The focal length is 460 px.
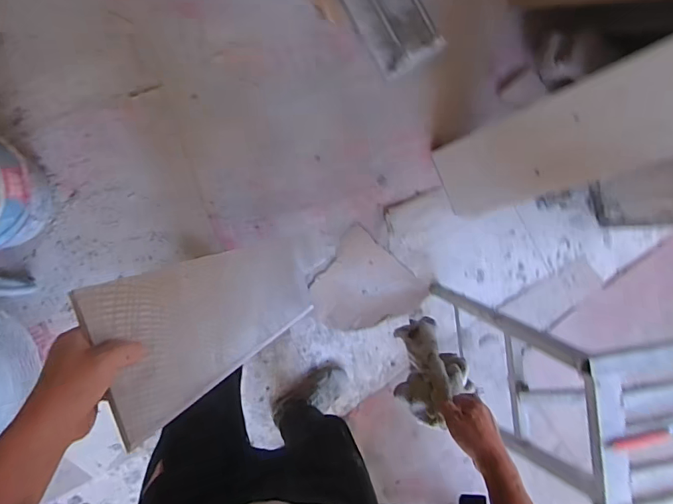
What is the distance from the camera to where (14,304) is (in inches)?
44.72

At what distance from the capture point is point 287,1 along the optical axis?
1.22 meters

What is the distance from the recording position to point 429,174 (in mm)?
1315

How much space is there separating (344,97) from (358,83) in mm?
54

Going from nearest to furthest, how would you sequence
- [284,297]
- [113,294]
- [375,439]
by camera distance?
1. [113,294]
2. [284,297]
3. [375,439]

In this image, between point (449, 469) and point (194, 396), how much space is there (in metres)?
0.99

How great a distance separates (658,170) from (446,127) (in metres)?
0.55

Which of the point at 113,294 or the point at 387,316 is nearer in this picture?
the point at 113,294

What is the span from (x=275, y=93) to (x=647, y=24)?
35.00 inches

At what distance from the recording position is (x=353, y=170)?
51.25 inches

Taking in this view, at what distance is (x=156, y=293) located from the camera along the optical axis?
52.6cm

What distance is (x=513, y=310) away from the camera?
1326mm

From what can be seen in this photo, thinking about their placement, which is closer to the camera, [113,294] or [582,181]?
[113,294]

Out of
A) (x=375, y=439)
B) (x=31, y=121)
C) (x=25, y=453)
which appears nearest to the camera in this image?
(x=25, y=453)

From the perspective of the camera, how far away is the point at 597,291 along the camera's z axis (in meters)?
1.39

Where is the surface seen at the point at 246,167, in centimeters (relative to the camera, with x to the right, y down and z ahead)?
(-25.3, -23.8, 128.3)

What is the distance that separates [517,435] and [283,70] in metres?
1.09

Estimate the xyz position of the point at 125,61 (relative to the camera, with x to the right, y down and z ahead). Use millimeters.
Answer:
(-554, -502, 1198)

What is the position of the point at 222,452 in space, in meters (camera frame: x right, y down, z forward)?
(-0.172, 0.304, 0.689)

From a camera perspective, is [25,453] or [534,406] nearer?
[25,453]

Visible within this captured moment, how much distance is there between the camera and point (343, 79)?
1.27m

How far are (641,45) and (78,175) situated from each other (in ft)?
4.57

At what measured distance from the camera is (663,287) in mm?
1423
